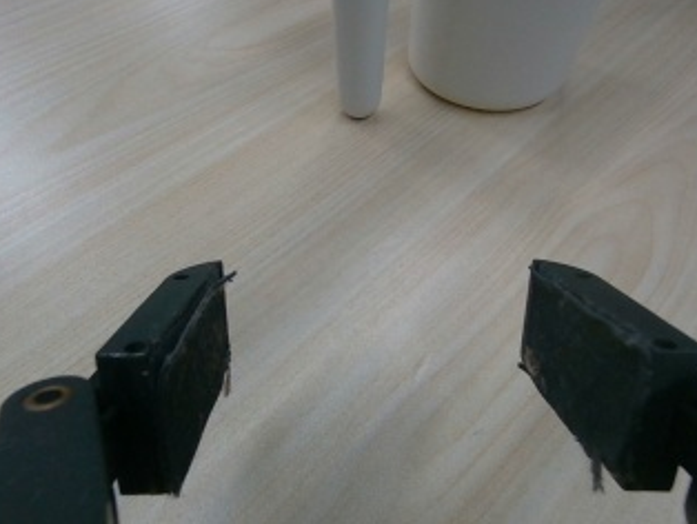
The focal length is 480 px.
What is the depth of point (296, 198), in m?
0.175
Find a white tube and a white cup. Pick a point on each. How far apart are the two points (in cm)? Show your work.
White tube: at (354, 47), depth: about 17.2 cm
White cup: at (493, 41), depth: about 17.8 cm
Gap across the image: about 5.2 cm
Depth gap = 17.8 - 17.2 = 0.6 cm
Distance = sqrt(gap across the image^2 + depth gap^2) = sqrt(5.2^2 + 0.6^2) = 5.2 cm
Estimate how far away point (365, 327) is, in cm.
14.3
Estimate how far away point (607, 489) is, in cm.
11.6
